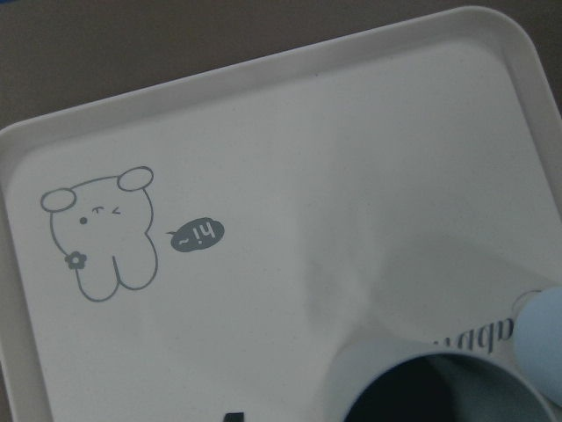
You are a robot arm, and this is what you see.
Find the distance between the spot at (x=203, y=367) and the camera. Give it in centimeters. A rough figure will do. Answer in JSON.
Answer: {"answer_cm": 21}
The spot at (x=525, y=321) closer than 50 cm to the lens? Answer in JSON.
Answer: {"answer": true}
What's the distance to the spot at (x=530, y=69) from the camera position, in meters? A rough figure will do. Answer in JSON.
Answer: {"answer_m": 0.23}
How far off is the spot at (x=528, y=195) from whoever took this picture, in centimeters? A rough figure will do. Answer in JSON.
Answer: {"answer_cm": 22}
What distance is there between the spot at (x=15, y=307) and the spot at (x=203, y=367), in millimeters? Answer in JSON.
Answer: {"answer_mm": 101}
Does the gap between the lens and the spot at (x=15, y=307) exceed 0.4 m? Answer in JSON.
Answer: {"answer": false}
